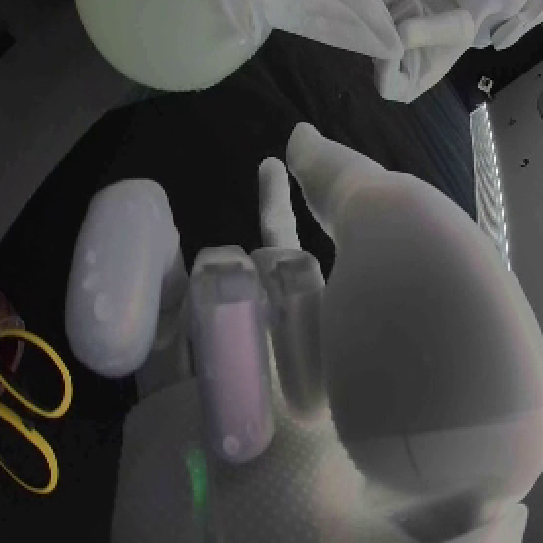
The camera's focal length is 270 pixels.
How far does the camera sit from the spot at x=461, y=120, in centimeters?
Approx. 182.9 cm
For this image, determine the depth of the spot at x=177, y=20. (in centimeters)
Approx. 12.3 cm
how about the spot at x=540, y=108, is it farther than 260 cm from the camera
No
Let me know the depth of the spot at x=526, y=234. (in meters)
Approx. 1.089 m
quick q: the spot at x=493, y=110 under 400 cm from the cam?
Yes
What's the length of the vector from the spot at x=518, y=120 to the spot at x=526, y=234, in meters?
Approx. 1.029 m
